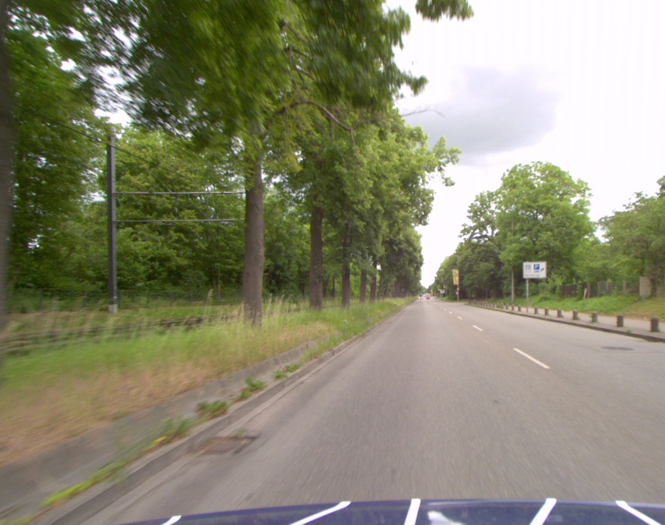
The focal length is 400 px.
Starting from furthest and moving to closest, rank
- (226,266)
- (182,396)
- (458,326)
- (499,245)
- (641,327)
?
(499,245)
(226,266)
(458,326)
(641,327)
(182,396)

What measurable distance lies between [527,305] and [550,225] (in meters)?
9.43

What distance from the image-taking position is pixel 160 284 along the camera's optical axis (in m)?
32.1

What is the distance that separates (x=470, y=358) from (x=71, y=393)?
768 centimetres

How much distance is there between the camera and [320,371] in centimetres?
936

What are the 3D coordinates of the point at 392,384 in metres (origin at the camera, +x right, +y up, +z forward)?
(1.17, -2.31, 7.36)

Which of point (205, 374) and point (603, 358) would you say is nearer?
point (205, 374)

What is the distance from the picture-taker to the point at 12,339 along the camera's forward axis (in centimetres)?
554

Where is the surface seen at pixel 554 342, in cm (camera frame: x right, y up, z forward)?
(718, -255, 1162)

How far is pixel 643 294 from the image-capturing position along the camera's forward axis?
21.0m

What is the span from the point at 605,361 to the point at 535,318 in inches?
656

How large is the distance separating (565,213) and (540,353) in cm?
3919

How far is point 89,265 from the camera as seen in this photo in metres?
26.7

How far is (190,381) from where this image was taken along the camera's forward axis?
5.88 m

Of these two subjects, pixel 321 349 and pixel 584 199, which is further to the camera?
pixel 584 199

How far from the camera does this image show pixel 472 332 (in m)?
15.6

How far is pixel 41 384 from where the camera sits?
6085 millimetres

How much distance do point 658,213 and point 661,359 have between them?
1477cm

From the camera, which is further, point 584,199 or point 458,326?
point 584,199

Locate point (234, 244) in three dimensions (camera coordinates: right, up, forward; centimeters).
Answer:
(-838, 151, 3972)

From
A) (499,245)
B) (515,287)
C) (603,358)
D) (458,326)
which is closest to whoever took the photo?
(603,358)

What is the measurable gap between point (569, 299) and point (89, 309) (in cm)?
3405

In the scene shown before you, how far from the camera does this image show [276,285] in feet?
179
